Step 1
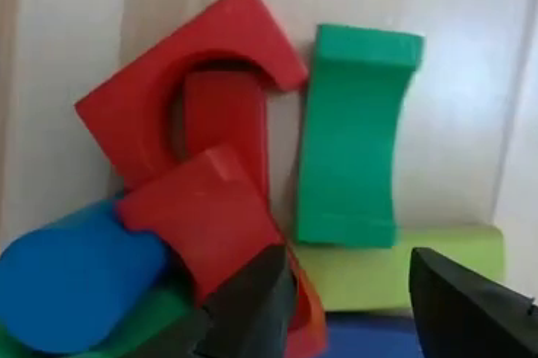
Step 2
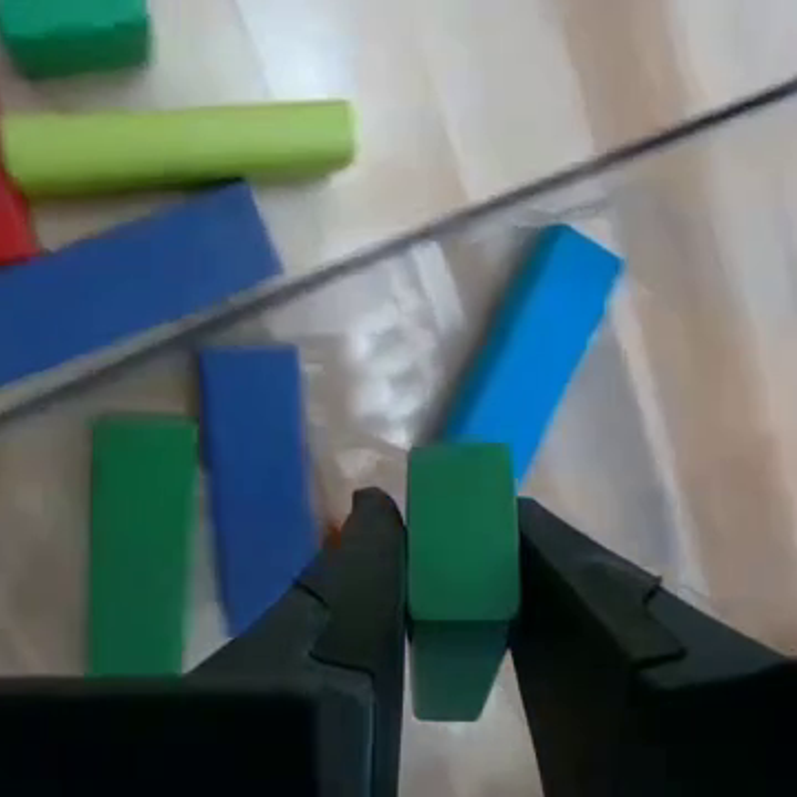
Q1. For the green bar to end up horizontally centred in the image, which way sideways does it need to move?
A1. right

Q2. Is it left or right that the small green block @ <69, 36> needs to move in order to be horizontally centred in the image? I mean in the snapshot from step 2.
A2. right

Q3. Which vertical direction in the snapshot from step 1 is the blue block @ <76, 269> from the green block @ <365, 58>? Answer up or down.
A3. down

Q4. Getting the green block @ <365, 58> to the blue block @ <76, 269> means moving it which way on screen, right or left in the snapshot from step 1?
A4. left

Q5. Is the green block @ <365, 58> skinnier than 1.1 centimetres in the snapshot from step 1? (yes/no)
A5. no

